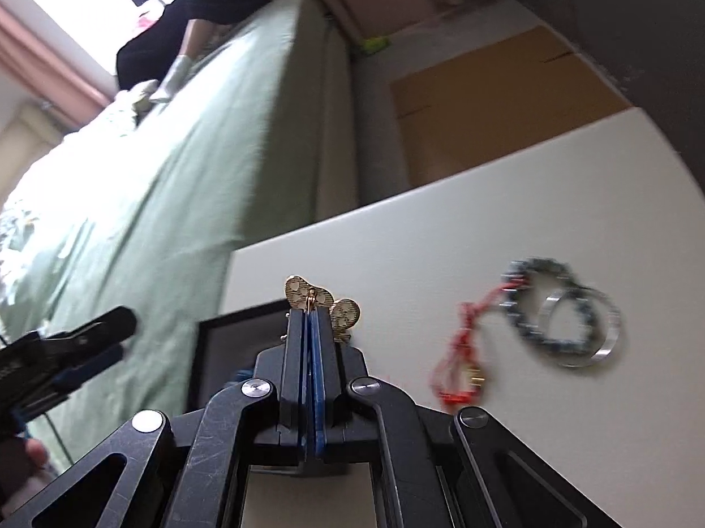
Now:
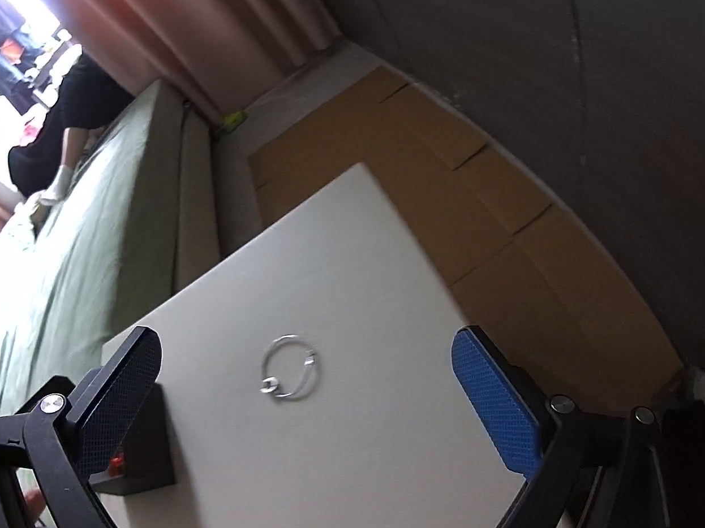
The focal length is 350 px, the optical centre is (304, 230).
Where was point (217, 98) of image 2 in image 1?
[361, 17]
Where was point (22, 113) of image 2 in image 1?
[138, 4]
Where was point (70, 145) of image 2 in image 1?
[194, 36]
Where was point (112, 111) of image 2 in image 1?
[243, 10]
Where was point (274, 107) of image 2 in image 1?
[421, 40]
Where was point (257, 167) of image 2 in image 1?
[400, 95]
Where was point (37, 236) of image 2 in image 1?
[138, 124]
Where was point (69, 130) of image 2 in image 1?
[194, 21]
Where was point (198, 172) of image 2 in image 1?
[340, 85]
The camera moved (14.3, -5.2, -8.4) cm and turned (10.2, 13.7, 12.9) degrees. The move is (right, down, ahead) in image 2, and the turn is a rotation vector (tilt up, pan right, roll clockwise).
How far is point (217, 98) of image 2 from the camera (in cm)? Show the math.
In image 1: (361, 17)
Lens distortion: too large to triangulate
Estimated depth ≈ 154.9 cm
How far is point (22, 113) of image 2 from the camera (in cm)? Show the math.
In image 1: (138, 4)
Lens distortion: too large to triangulate
Estimated depth ≈ 163.4 cm
